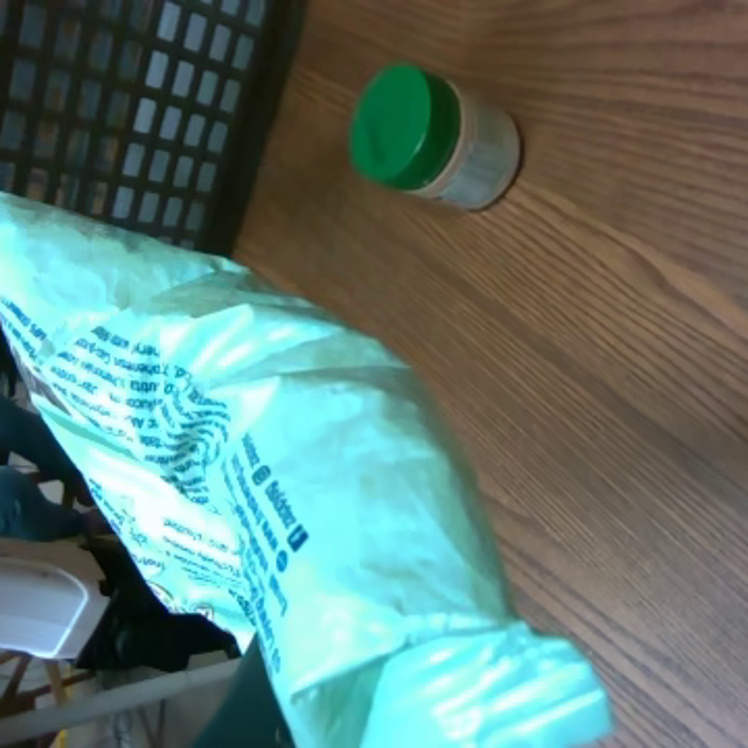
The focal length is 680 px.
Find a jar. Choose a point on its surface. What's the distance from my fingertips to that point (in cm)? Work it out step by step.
Where the fingertips would meet: at (385, 618), depth: about 9.5 cm
Jar: at (437, 144), depth: about 36.2 cm
Ahead = object depth - fingertip depth = 36.2 - 9.5 = 26.7 cm
Right of the fingertips: about 2.7 cm
Down from the fingertips: about -15.6 cm
Distance = sqrt(ahead^2 + right^2 + down^2) = sqrt(26.7^2 + 2.7^2 + (-15.6)^2) = 31.0 cm
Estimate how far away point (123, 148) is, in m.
0.534
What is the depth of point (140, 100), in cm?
52.2
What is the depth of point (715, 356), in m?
0.325
